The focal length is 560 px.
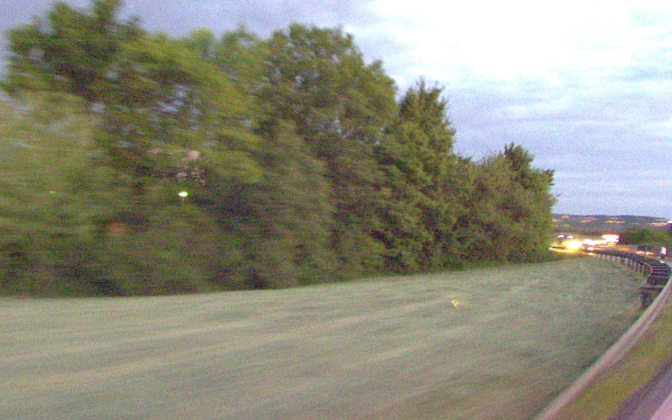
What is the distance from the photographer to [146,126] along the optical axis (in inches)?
917

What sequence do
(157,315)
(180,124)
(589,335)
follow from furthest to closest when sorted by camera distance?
(180,124) > (157,315) > (589,335)

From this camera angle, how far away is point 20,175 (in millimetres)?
15322

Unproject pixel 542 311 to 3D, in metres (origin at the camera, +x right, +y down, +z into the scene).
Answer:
(4.22, 2.05, 12.44)

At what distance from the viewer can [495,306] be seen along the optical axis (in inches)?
496

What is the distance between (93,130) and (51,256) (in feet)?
24.5

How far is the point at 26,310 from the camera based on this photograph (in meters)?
12.0

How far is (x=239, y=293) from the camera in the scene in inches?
677

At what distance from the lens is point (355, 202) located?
109 feet

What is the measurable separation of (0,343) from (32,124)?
1263cm

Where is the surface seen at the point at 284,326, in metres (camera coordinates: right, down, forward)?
(-0.85, 1.87, 9.33)

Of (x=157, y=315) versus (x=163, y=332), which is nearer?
(x=163, y=332)

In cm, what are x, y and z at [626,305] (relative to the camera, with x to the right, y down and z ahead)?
(648, 211, 1383)

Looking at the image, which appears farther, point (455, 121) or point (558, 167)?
point (558, 167)

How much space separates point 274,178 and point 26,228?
911 centimetres

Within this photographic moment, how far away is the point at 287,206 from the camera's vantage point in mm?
21377

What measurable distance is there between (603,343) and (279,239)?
12.7 meters

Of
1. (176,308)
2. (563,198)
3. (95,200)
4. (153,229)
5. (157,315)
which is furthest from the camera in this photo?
(563,198)

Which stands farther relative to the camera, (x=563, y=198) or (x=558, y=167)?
(x=558, y=167)

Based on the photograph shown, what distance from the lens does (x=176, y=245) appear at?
1837 centimetres

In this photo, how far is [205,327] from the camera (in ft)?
29.5

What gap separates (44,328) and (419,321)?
6.45 metres

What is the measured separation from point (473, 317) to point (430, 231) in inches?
892
